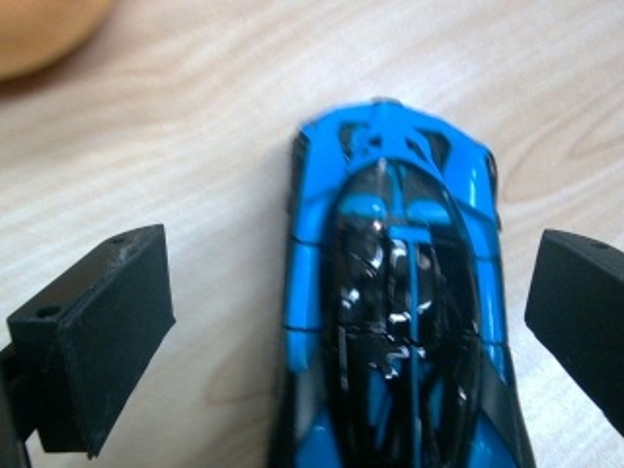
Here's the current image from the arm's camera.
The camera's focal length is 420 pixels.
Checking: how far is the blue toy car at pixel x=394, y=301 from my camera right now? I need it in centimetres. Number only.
11.0

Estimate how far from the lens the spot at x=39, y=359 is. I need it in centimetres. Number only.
6.1

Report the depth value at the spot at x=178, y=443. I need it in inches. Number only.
4.8

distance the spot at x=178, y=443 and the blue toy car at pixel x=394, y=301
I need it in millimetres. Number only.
75

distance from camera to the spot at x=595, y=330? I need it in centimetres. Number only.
7.7

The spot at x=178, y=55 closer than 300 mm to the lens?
yes

